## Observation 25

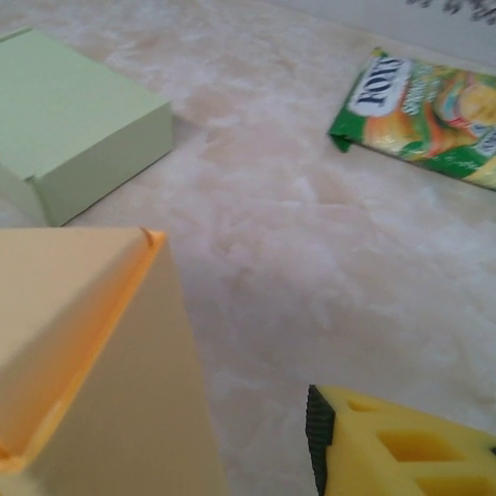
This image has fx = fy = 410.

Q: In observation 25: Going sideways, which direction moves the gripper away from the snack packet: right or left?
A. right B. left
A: B. left
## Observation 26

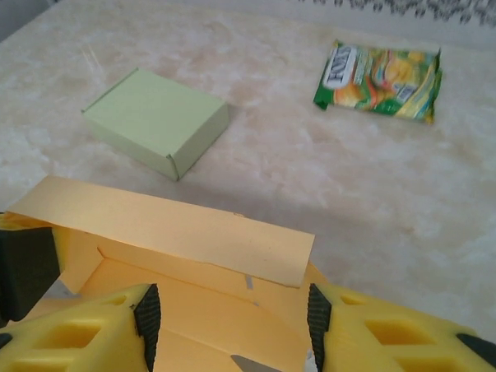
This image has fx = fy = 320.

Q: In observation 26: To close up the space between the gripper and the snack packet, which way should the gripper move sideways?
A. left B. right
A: B. right
